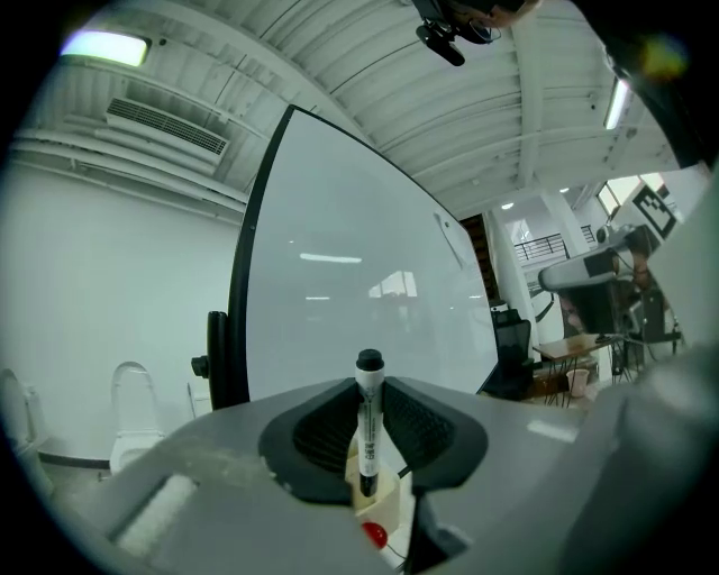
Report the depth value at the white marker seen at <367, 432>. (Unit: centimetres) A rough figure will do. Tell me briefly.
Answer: The distance between the lens and the white marker seen at <367, 432> is 10 centimetres.
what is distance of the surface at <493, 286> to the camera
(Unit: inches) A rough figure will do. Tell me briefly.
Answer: Measured from the camera, the surface at <493, 286> is 95 inches away.
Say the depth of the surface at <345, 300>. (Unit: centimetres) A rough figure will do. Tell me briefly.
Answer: The depth of the surface at <345, 300> is 26 centimetres.
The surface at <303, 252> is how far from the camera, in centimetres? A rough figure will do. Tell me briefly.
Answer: From the lens, the surface at <303, 252> is about 23 centimetres away.
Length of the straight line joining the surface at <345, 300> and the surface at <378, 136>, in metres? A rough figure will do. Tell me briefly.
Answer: The distance separating the surface at <345, 300> and the surface at <378, 136> is roughly 1.73 metres.
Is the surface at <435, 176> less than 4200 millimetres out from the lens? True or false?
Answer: true
